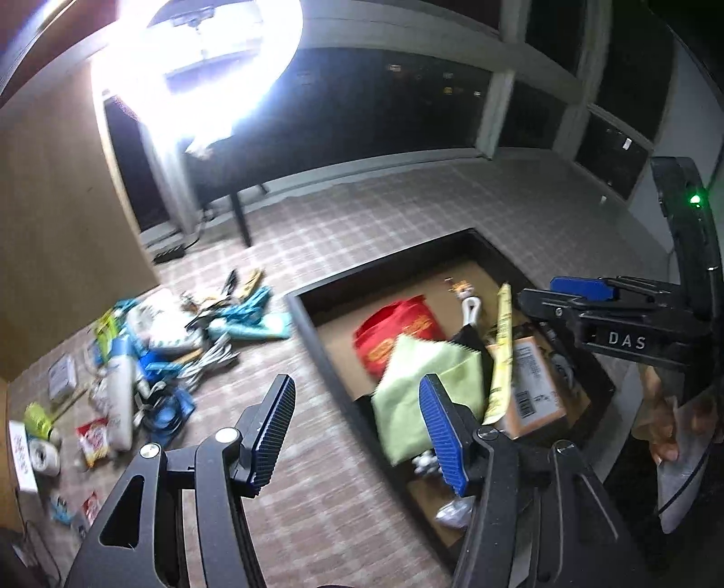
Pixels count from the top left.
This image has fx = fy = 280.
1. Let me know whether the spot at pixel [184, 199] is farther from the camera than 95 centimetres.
No.
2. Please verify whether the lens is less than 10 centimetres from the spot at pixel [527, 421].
No.
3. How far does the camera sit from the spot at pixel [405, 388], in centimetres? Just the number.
26.2
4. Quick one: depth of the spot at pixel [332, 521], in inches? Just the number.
8.5
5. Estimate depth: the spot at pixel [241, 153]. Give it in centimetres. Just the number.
45.6
